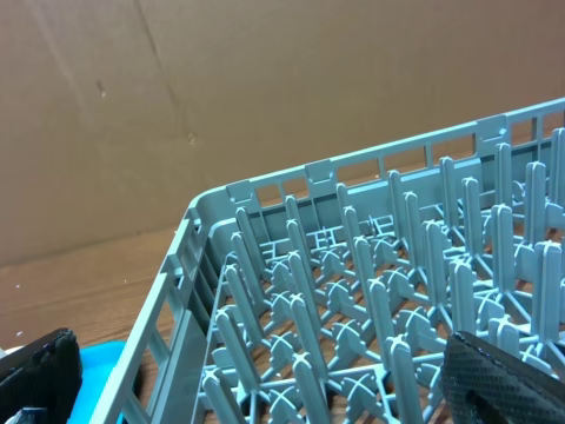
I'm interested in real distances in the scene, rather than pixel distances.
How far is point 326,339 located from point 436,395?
0.357 ft

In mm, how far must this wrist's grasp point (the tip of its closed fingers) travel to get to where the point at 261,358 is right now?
269

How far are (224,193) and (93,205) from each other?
32.1 cm

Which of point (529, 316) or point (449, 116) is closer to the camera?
point (529, 316)

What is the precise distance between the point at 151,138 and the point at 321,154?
0.270m

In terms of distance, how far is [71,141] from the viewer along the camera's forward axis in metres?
0.591

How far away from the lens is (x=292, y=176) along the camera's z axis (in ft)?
1.445

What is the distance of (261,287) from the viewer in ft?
1.359

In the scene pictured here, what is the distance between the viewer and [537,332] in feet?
0.897

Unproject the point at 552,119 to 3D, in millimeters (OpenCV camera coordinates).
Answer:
(301, -103, 440)

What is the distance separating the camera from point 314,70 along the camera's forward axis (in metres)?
0.548

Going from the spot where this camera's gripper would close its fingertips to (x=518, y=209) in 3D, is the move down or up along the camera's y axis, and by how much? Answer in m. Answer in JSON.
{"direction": "up", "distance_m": 0.038}

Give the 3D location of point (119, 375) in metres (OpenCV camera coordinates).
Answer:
(-0.096, 0.096, 0.218)

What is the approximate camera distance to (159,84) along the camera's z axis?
0.553 metres

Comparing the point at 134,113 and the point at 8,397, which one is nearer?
the point at 8,397

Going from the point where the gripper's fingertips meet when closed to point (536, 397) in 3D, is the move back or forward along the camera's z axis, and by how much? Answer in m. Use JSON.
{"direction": "back", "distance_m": 0.028}

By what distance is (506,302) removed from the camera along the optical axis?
12.59 inches

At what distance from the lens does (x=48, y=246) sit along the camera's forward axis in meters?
0.679

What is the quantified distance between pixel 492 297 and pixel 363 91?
1.132ft

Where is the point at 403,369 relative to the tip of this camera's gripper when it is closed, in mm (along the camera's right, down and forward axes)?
(75, 57, 130)

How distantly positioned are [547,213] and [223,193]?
33.7 centimetres

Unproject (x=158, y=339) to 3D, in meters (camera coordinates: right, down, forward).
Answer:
(-0.091, 0.093, 0.272)

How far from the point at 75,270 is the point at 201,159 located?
0.902ft

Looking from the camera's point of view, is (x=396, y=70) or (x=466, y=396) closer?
(x=466, y=396)

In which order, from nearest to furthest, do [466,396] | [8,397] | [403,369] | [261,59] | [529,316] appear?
[8,397] < [466,396] < [403,369] < [529,316] < [261,59]

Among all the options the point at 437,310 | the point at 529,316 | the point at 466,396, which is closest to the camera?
the point at 466,396

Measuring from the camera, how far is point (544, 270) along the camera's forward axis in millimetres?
255
